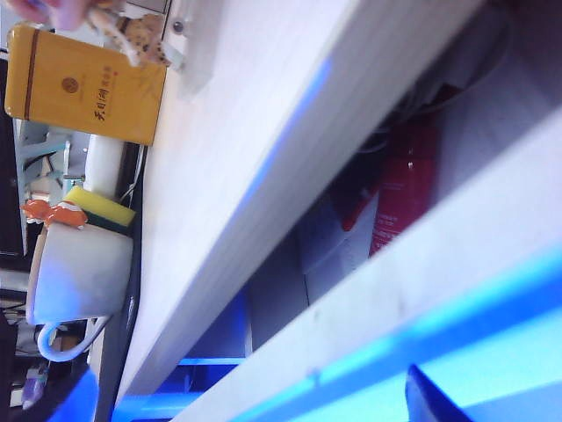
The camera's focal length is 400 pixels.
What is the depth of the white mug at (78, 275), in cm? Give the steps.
Actual span: about 13.3 cm
Edge pixels: (61, 360), (89, 225)
Span in pixels = sqrt((89 - 61)^2 + (360 - 225)^2) = 138 px
Distance = focal length * actual span / span in pixels = 400 * 13.3 / 138 = 38.6 cm
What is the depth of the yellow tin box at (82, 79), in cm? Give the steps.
Actual span: about 8.1 cm
Edge pixels: (73, 128), (90, 45)
Span in pixels = sqrt((90 - 73)^2 + (128 - 45)^2) = 85 px
Distance = focal length * actual span / span in pixels = 400 * 8.1 / 85 = 38.1 cm
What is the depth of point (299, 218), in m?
0.134
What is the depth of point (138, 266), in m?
0.351
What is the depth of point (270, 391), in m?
0.148
